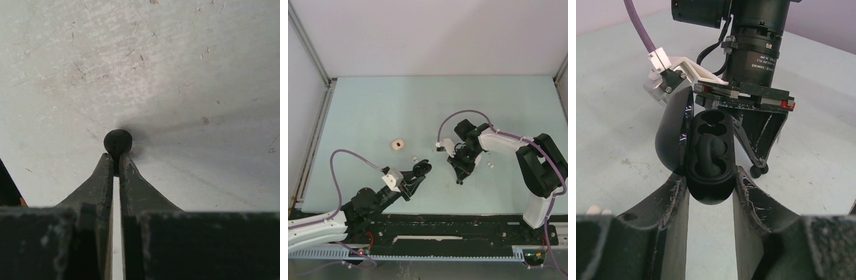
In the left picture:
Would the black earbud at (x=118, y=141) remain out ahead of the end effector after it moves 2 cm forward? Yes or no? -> No.
